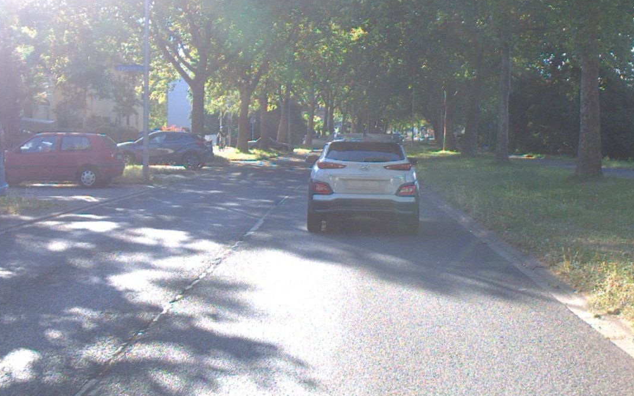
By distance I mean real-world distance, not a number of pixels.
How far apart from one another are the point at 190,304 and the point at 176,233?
6.34 metres

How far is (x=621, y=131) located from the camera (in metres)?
62.5

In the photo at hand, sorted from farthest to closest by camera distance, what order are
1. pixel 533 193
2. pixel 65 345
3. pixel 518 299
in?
pixel 533 193 > pixel 518 299 > pixel 65 345

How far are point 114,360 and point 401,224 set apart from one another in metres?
8.69

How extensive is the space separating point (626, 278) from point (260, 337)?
13.4ft

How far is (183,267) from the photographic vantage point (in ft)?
36.9

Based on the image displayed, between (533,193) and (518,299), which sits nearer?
(518,299)

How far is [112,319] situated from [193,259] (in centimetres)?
396

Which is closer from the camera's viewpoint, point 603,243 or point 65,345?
point 65,345

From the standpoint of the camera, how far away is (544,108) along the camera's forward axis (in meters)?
66.6

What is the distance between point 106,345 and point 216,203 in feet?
47.9

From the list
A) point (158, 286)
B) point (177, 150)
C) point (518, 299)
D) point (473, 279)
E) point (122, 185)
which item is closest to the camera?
point (518, 299)

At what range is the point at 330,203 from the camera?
47.7 feet

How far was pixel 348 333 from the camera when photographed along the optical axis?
7.61m

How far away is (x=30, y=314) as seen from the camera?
8386 mm

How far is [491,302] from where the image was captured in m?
9.16

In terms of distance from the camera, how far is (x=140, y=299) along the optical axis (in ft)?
30.0

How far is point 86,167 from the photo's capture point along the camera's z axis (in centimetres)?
2589

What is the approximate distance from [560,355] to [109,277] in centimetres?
533

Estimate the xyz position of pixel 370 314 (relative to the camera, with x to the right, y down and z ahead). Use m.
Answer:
(0.47, 0.96, 8.37)

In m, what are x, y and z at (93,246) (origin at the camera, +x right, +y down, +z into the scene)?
(-3.04, 0.62, 13.19)

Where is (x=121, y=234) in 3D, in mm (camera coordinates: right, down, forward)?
(-2983, 525, 14821)

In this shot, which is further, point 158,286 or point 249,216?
point 249,216
